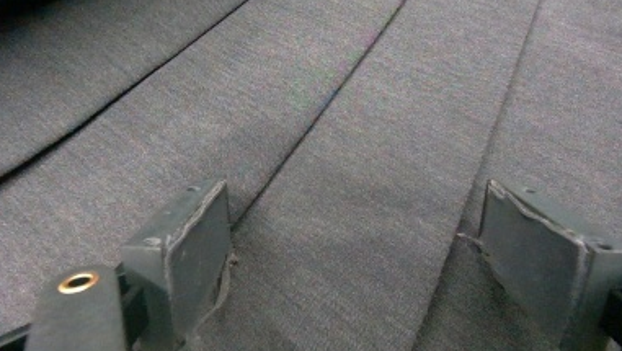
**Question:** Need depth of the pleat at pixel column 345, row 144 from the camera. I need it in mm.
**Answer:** The camera is separated from the pleat at pixel column 345, row 144 by 114 millimetres.

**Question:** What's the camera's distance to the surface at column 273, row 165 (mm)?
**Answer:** The surface at column 273, row 165 has a depth from the camera of 111 millimetres.

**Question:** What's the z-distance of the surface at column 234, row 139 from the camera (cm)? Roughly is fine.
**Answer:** The z-distance from the camera to the surface at column 234, row 139 is 12 centimetres.

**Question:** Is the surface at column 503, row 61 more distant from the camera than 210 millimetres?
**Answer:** no

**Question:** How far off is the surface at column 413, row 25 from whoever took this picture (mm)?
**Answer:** From the lens, the surface at column 413, row 25 is about 138 millimetres away.

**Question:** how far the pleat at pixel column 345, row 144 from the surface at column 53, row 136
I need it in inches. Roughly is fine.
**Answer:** A string stretched from the pleat at pixel column 345, row 144 to the surface at column 53, row 136 would measure 4 inches.

